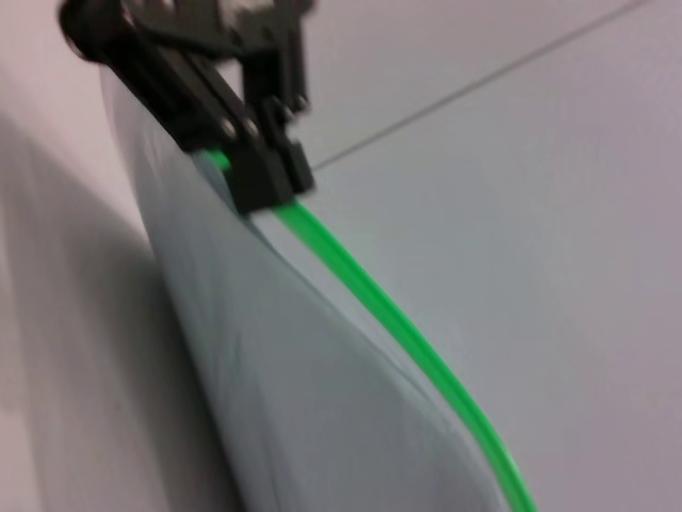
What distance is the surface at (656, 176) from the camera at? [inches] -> approx. 17.3 inches
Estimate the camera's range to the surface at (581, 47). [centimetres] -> approx. 48.7 centimetres
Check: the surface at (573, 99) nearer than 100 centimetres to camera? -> yes
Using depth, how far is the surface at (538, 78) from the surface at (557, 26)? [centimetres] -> approx. 4.8 centimetres
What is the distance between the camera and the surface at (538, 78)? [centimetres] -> approx. 48.4 centimetres
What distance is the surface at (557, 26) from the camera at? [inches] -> approx. 19.5 inches
